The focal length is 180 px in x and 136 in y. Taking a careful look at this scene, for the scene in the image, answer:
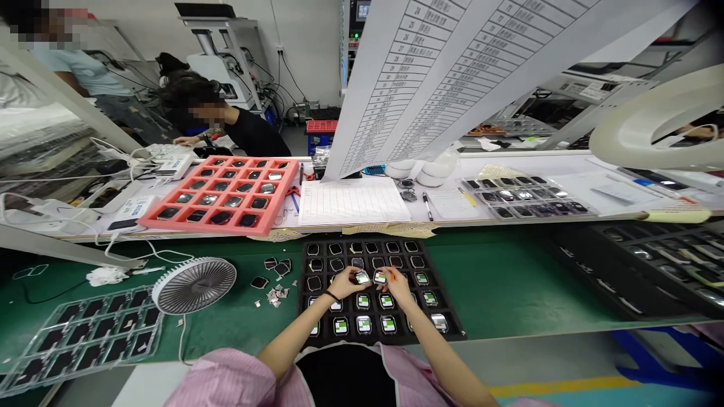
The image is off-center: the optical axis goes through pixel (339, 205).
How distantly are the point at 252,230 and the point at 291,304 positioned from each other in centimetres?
35.0

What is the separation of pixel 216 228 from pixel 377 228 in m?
0.405

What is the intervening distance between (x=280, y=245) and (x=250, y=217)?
317mm

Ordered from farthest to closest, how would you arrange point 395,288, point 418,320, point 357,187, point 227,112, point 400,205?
point 227,112 > point 357,187 > point 400,205 > point 395,288 > point 418,320

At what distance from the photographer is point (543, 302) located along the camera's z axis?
571 millimetres

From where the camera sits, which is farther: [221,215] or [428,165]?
[428,165]

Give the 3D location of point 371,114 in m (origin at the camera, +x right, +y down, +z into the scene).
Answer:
(0.025, -0.094, 0.141)

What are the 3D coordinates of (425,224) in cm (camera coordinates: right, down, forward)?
(23.6, 7.0, 49.2)

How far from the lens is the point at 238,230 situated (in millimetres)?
429

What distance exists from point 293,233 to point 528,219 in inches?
25.62

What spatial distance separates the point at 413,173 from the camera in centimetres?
60.6

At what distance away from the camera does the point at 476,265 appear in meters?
0.610

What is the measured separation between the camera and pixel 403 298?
1.369 feet

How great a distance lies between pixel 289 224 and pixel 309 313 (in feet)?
0.867

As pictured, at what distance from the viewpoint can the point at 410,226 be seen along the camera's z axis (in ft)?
1.662

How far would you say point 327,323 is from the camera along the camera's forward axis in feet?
1.577

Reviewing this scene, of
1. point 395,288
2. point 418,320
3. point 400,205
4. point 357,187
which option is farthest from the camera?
point 357,187

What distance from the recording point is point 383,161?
247 mm

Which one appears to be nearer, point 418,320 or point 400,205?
point 418,320

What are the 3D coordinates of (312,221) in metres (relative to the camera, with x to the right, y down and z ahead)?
(-0.071, 0.060, 0.478)

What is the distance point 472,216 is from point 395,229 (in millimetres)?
213

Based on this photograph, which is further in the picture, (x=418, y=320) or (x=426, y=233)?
(x=426, y=233)

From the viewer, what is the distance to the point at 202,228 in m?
0.437
